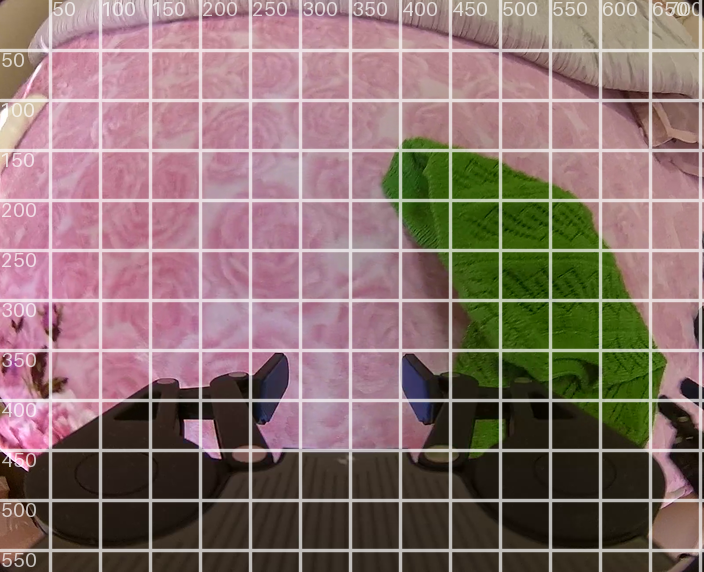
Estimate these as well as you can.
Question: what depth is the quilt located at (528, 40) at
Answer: 429 millimeters

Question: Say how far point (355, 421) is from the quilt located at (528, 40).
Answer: 702 millimeters

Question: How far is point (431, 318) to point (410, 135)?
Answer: 241 millimeters

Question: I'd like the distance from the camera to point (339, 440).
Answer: 269 millimeters

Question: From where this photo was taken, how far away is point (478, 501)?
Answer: 47 millimeters

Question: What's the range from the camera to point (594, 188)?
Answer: 404 millimeters

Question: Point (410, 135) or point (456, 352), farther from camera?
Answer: point (410, 135)

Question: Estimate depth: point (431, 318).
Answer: 315 millimeters

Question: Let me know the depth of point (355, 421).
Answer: 276 millimeters

